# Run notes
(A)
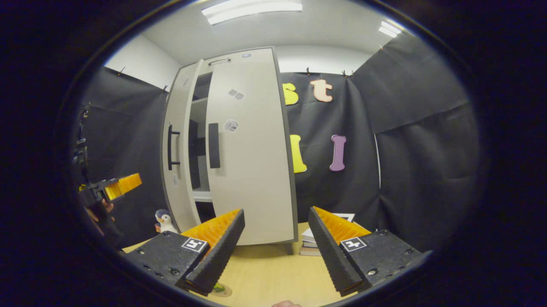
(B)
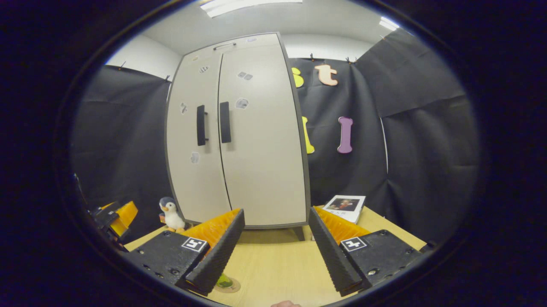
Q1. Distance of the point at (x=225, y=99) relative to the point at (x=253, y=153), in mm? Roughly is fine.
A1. 226

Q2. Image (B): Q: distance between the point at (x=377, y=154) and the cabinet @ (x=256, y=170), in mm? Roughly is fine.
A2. 905

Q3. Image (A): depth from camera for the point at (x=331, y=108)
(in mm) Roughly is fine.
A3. 899

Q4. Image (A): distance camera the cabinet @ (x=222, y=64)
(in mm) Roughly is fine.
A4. 442

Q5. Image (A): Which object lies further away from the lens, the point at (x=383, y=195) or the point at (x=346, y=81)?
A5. point at (x=346, y=81)

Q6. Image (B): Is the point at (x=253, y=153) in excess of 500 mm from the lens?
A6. No

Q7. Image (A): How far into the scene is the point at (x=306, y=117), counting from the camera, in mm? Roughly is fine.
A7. 909

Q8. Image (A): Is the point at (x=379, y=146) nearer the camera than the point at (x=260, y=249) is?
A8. No

